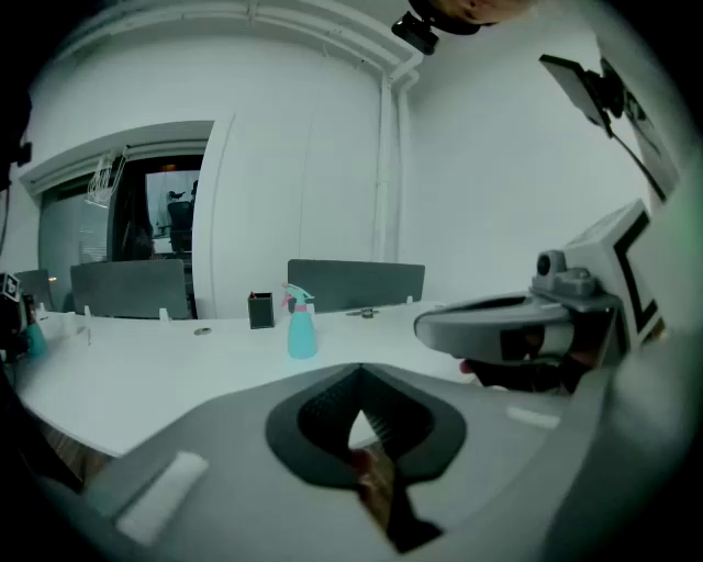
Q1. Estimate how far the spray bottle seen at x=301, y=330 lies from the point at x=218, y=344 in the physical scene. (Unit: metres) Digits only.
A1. 0.288

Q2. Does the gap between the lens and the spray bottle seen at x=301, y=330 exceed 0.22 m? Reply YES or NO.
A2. YES.

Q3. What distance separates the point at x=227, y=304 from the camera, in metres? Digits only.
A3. 0.723

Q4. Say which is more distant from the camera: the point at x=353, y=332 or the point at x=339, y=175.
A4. point at x=339, y=175

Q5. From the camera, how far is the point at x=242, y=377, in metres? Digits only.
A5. 0.306

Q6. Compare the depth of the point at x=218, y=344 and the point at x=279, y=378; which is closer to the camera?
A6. point at x=279, y=378

